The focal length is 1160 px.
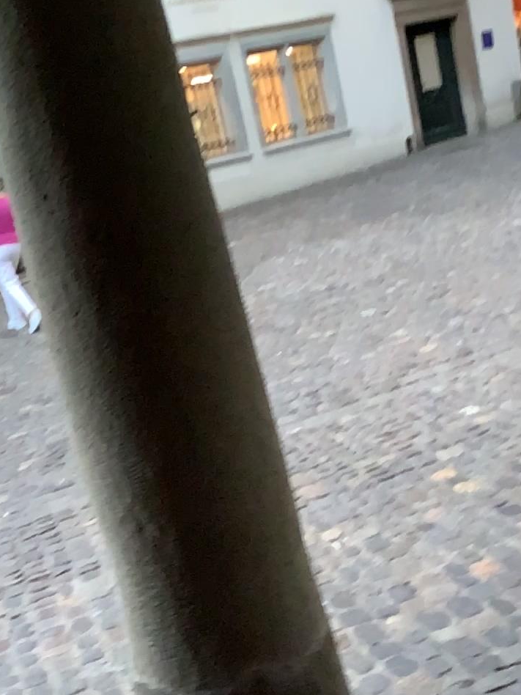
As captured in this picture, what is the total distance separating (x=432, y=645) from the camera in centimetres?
301

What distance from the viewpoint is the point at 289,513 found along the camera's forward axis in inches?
86.5

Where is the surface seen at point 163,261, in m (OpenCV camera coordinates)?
(-0.17, -0.15, 2.02)

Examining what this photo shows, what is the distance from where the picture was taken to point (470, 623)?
309 centimetres

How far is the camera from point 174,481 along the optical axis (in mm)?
2082

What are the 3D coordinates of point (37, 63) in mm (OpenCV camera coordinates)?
(-369, -469, 1970)

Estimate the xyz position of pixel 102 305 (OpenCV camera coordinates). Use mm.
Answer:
(-273, -73, 2039)

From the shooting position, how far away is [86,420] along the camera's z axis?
6.96ft

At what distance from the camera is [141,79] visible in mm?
2023

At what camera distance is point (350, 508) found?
4.25 metres

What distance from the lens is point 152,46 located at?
205 cm

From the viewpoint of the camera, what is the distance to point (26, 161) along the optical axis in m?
2.01
